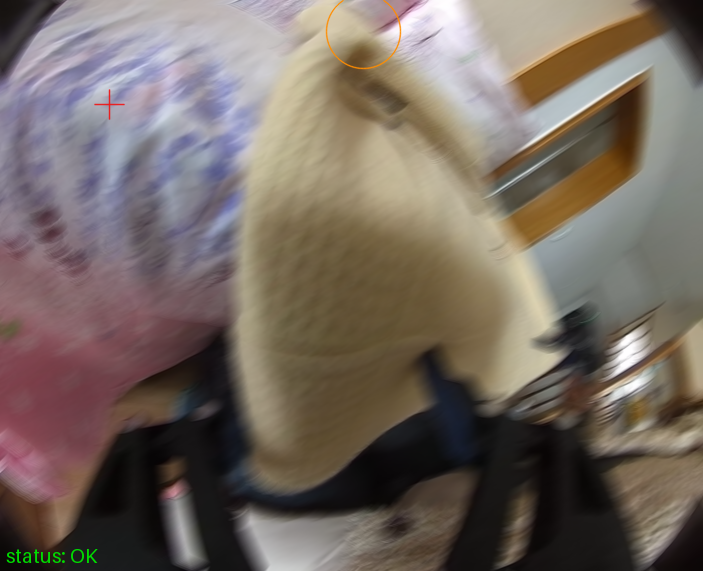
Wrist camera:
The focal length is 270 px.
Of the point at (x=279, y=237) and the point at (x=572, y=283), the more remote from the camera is the point at (x=572, y=283).
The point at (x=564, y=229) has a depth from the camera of 59.9 in.
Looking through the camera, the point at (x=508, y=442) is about 2.3 in away.
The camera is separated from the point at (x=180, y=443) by 2.3 in.
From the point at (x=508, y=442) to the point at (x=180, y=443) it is 3.8 in.
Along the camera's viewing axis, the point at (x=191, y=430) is 2.5 in out.
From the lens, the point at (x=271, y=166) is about 2.6 in away.
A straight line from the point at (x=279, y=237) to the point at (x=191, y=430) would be 2.5 in long.
